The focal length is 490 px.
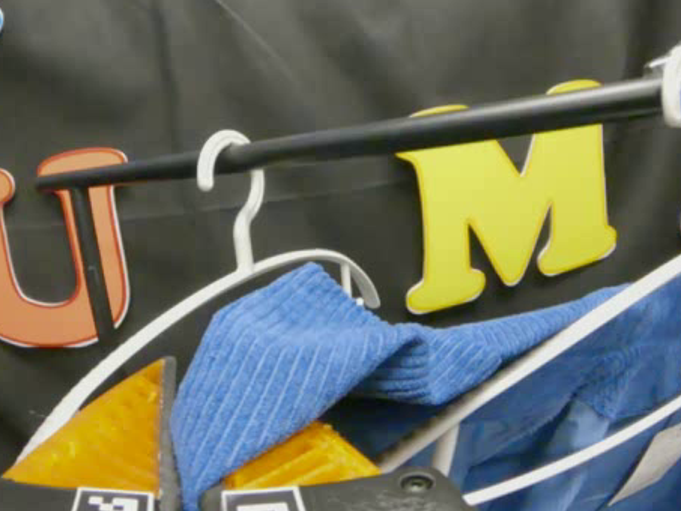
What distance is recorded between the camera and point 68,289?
1.722ft

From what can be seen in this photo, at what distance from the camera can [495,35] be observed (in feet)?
1.796

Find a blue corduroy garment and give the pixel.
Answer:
(587, 384)

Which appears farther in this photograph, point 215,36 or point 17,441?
point 17,441

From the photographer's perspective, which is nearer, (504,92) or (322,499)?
(322,499)

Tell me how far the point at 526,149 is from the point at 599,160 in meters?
0.127

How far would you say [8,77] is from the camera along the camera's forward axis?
45.1 cm

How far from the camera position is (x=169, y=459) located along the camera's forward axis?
0.091 metres

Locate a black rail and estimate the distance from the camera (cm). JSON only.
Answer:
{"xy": [436, 126], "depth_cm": 19.5}

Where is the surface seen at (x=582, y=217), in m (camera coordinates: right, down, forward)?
(0.342, -0.037, 0.613)

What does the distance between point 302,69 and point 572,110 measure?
41.3cm

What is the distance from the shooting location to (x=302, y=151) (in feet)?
0.736

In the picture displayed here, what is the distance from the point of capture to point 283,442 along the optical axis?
0.105m

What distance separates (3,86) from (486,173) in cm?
61.9

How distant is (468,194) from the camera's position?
569 mm

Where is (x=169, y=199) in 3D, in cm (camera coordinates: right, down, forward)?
(-19.6, -7.1, 52.4)

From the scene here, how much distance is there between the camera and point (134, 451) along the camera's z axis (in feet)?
0.302

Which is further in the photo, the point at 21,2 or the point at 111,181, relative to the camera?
the point at 21,2

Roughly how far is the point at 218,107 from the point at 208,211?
0.138 metres
